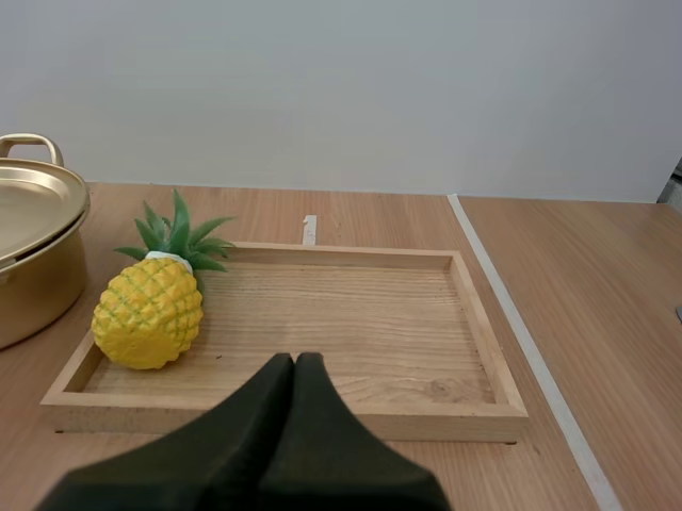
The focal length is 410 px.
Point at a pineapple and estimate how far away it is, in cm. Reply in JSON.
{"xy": [147, 311], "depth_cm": 22.0}
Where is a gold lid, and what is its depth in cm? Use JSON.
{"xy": [44, 196], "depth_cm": 29.9}
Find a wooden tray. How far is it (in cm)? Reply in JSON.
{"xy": [396, 322], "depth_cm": 29.8}
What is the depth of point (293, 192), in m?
0.472
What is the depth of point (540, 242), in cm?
41.3
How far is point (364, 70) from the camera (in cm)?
40.2
